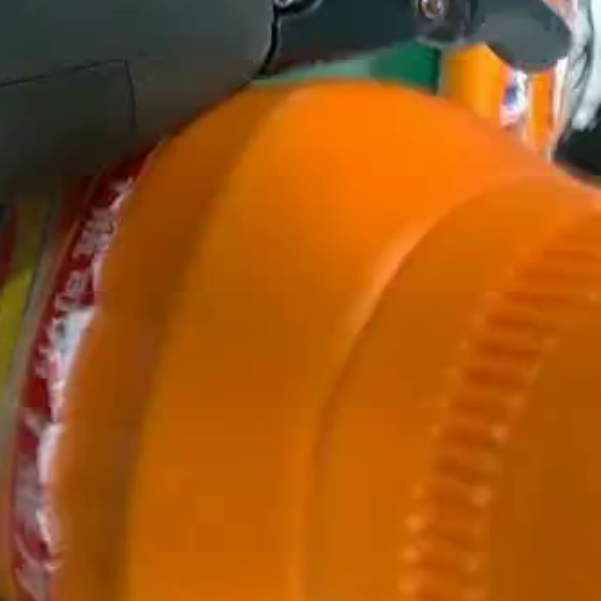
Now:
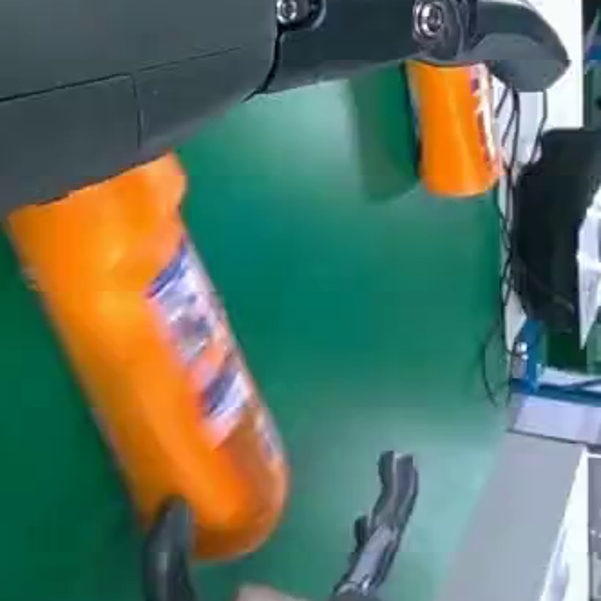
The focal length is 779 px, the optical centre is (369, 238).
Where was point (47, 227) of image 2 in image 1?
hidden
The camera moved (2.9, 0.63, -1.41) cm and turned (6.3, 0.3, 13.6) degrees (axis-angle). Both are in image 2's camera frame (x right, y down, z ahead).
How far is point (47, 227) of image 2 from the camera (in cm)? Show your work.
In image 1: hidden, so can't triangulate
Estimated depth ~ 32.0 cm
